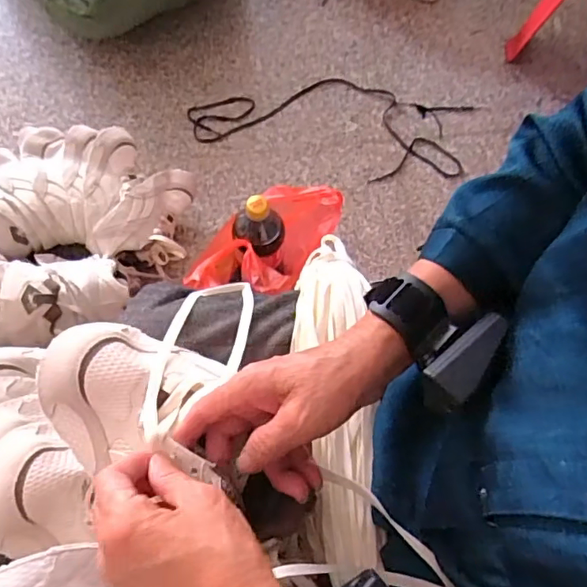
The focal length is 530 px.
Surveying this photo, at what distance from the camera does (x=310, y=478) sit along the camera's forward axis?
35.5 cm

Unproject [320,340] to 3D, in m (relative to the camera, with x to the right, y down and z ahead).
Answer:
(0.022, 0.040, 0.433)

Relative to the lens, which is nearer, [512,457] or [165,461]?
[512,457]

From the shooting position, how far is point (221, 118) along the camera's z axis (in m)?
1.04

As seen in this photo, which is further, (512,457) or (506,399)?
(506,399)

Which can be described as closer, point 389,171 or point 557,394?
point 557,394

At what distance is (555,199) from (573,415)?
14.0 cm

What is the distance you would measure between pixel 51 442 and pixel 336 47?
1006mm

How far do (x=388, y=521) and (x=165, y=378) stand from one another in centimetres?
19.1

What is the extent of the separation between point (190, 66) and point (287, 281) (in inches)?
23.58

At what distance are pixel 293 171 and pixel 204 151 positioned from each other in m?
0.17

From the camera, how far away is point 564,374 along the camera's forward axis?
27.2cm

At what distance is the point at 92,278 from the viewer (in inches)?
31.18

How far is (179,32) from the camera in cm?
111.5

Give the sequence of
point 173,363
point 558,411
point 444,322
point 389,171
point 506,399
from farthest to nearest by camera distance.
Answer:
1. point 389,171
2. point 173,363
3. point 444,322
4. point 506,399
5. point 558,411

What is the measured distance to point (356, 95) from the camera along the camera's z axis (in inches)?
42.65

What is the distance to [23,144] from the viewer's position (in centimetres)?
86.7

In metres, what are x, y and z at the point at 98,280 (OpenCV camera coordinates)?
(-0.296, -0.019, 0.788)

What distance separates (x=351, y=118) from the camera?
1.06 metres

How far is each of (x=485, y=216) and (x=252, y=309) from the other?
202 millimetres

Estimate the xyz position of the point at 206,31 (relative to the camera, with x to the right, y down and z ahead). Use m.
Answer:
(-0.183, -0.544, 1.120)

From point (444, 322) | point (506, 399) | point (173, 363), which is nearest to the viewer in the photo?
point (506, 399)

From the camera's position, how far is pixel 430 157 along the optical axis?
3.438ft
